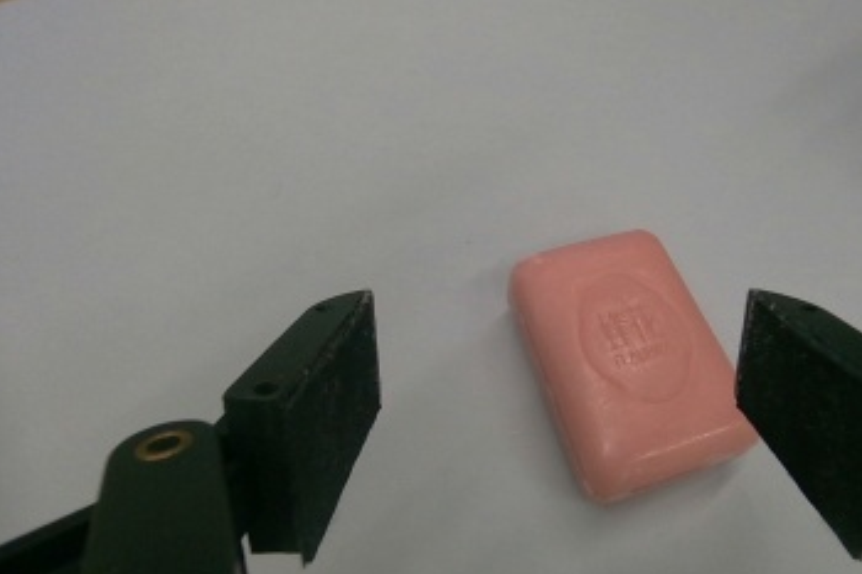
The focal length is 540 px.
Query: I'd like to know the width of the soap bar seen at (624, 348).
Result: roughly 2.0in
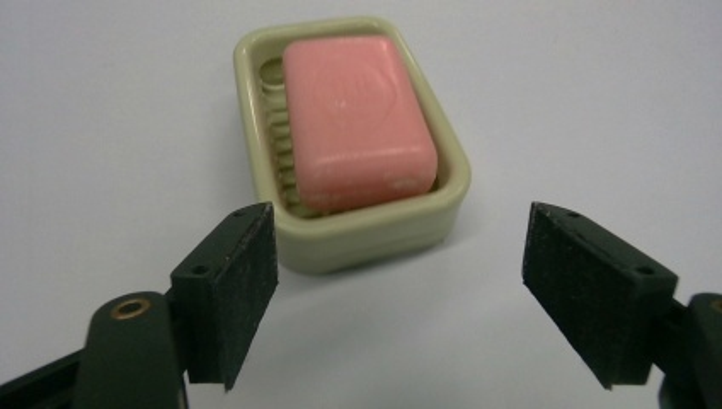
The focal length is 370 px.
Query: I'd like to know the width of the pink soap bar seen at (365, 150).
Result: roughly 2.0in
